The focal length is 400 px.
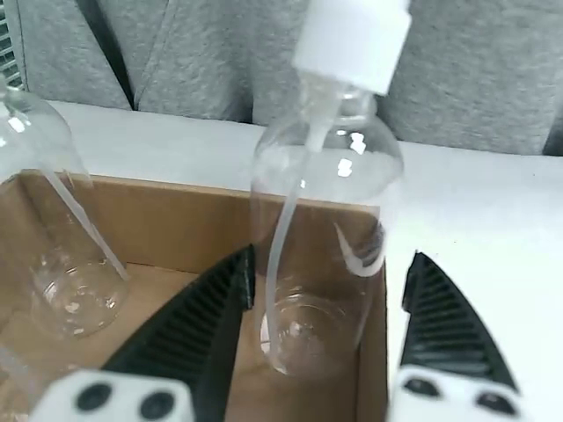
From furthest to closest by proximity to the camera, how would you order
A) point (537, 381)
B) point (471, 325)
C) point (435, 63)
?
point (435, 63) > point (537, 381) > point (471, 325)

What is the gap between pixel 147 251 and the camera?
0.659ft

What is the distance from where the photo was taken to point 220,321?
102mm

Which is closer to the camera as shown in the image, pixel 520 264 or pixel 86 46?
pixel 520 264

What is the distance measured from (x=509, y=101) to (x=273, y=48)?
16.5 cm

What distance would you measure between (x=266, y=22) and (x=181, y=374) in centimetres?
24.5

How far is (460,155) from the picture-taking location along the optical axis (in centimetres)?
29.5

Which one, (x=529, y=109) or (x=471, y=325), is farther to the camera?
(x=529, y=109)

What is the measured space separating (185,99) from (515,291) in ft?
0.894

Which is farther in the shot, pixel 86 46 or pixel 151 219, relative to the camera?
pixel 86 46

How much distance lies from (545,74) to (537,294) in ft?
0.478

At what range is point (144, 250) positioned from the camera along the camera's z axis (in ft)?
0.658

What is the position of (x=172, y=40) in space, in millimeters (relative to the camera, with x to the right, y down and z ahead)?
(-86, -127, 294)

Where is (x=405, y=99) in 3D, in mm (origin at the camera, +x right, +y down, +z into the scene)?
(85, -81, 288)

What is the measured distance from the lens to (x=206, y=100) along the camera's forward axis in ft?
1.067

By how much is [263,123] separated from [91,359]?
0.214 m

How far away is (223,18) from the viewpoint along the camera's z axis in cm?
27.3

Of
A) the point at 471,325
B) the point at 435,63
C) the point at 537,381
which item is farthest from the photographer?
the point at 435,63

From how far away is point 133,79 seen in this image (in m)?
0.334

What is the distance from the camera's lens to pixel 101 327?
0.180 m

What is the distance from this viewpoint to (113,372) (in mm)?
79

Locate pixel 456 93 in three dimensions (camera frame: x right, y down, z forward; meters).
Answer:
(0.115, -0.081, 0.273)
